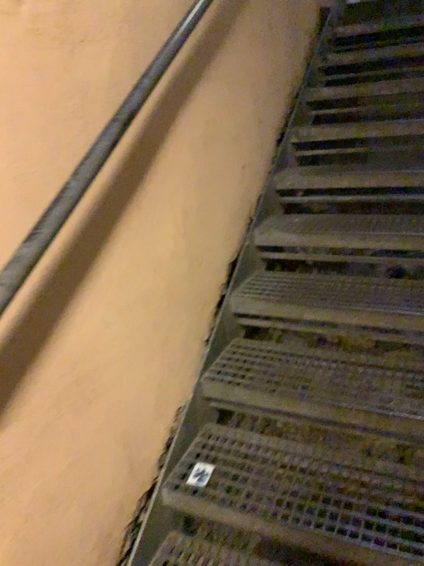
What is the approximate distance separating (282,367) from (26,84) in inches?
43.9

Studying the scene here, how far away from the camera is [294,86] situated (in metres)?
2.56

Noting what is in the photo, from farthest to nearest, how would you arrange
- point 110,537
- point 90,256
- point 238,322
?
1. point 238,322
2. point 110,537
3. point 90,256

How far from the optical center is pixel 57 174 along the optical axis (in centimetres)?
98

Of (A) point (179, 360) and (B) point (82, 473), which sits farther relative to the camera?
(A) point (179, 360)

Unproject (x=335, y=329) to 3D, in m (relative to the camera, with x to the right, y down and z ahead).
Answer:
(0.42, 0.18, 1.58)

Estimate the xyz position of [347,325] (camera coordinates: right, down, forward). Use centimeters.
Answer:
(44, 16, 153)

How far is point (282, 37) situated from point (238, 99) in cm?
73

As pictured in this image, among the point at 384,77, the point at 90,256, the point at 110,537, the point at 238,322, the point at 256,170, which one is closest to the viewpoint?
the point at 90,256

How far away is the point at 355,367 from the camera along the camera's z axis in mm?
1663

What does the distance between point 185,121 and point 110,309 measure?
2.22 ft

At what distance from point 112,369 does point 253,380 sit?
1.71 ft

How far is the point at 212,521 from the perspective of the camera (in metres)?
1.43

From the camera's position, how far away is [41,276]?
0.93m

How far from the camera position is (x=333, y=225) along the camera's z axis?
186 centimetres

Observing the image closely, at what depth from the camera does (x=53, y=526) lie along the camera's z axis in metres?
1.01

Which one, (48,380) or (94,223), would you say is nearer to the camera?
(48,380)

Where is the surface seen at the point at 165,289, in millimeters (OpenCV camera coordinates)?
(-135, 38, 1407)

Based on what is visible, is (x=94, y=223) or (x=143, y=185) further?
(x=143, y=185)

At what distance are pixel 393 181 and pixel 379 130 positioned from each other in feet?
1.01

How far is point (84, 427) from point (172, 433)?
42 centimetres

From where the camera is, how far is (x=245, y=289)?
5.67ft

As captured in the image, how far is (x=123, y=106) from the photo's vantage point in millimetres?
1116
